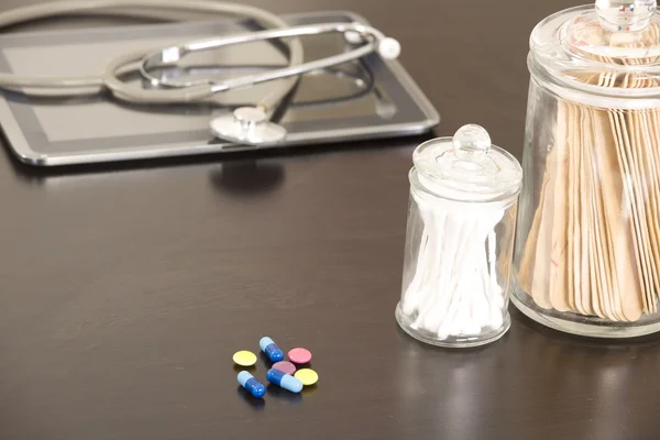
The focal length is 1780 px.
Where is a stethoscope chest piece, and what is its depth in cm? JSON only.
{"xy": [248, 128], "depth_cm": 126.3}
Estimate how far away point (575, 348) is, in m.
1.043
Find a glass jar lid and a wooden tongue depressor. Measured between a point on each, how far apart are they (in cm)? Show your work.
Glass jar lid: pixel (468, 167), depth ≈ 101.2 cm
Wooden tongue depressor: pixel (561, 209), depth ≈ 102.9 cm
Offset in the image plane ≈ 6.0 cm
Depth offset = 102.9 - 101.2 = 1.7 cm
Distance = sqrt(offset in the image plane^2 + depth offset^2) = sqrt(6.0^2 + 1.7^2) = 6.2 cm
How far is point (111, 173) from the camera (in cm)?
122.0
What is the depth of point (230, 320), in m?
1.043
